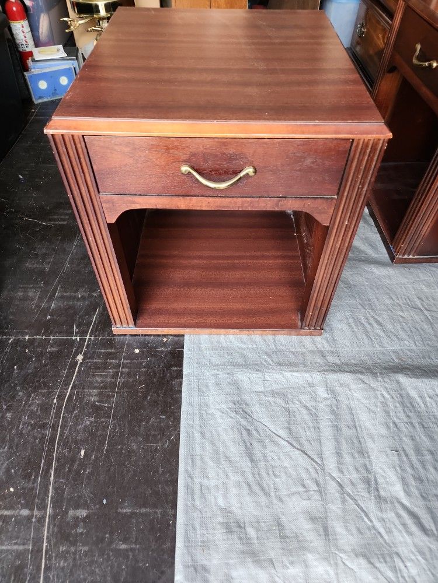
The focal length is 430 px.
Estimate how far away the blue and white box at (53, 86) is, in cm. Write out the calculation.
Edge pixels: (27, 85), (76, 75)
Real size ≈ 19.9 cm
Apparent size = √((76 - 27)² + (85 - 75)²) = 50 px
Distance = focal length · real size / apparent size = 430 · 19.9 / 50 = 171.1 cm
